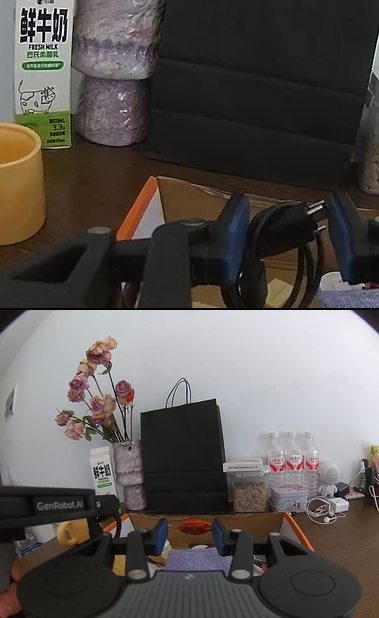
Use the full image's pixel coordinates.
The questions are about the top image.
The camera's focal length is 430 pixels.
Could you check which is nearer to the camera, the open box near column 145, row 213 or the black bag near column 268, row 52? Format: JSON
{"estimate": "open box"}
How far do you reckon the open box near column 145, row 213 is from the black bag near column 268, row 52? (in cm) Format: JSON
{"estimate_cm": 26.1}
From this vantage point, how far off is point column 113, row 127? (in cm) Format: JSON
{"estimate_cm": 55.9}
